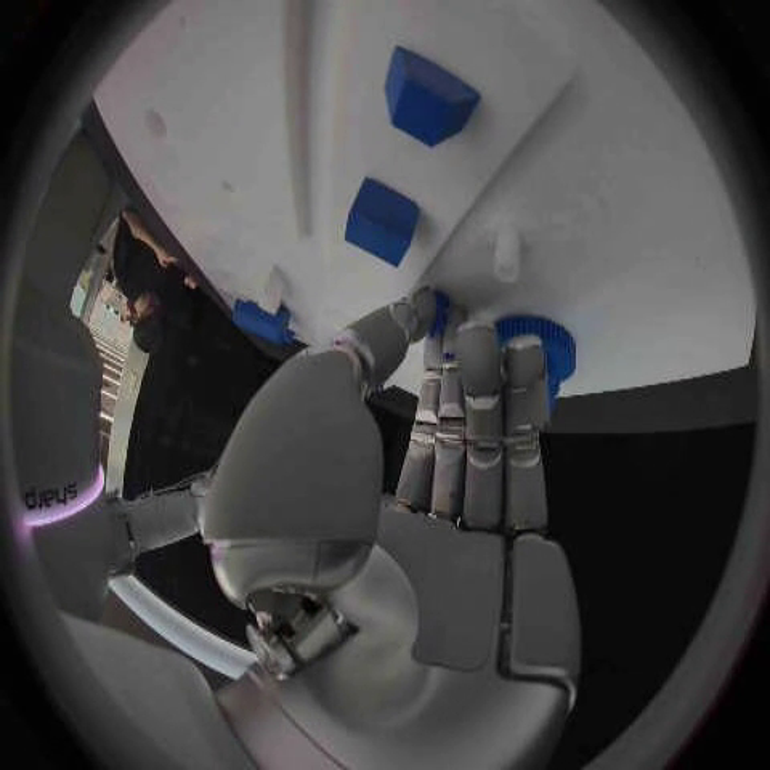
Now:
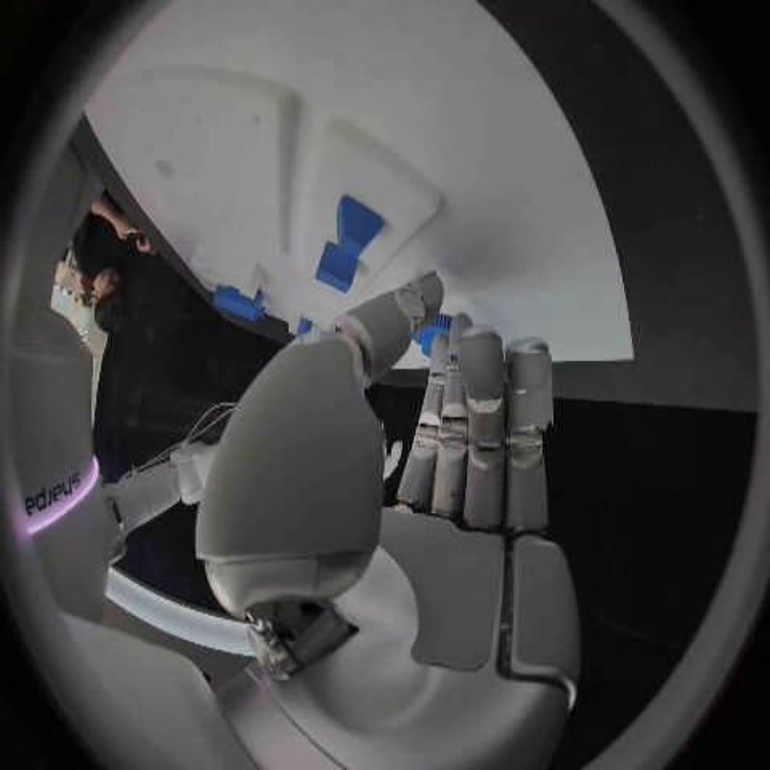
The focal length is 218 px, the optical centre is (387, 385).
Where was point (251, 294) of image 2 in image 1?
[272, 308]
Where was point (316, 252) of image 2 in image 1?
[347, 224]
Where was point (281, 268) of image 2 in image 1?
[304, 269]
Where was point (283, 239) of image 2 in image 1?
[300, 212]
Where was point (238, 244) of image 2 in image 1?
[248, 234]
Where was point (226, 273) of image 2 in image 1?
[243, 281]
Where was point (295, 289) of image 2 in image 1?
[325, 301]
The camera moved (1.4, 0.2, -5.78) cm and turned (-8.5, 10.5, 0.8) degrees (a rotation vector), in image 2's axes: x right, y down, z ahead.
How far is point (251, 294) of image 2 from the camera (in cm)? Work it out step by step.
Match in image 1: (272, 308)
Lens distortion: too large to triangulate
Depth by eye ~ 19.9 cm
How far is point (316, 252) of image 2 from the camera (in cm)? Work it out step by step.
Match in image 1: (347, 224)
Lens distortion: too large to triangulate
Depth by eye ~ 12.9 cm
